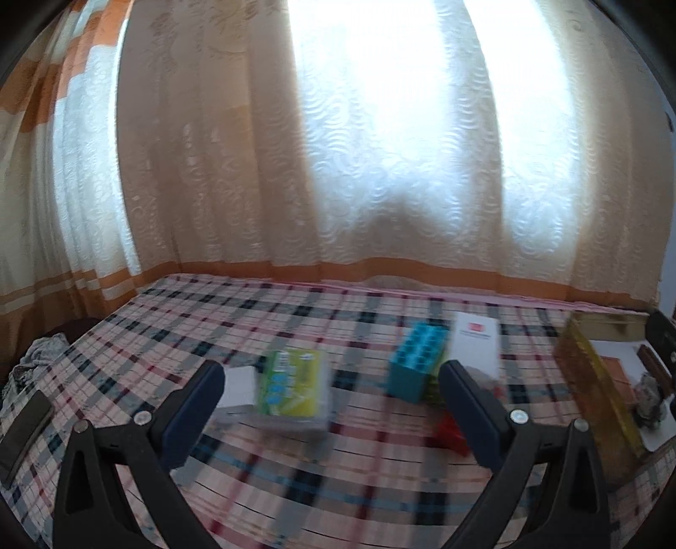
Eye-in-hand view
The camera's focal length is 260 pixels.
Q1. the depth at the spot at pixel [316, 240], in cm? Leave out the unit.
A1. 37.5

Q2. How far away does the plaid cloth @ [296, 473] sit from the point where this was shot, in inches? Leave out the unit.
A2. 5.6

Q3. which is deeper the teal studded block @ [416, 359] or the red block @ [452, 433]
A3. teal studded block

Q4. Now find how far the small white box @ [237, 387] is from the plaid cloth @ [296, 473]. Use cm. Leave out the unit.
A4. 8.6

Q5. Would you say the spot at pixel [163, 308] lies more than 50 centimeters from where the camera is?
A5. no

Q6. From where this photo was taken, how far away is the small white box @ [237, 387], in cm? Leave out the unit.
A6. 19.2

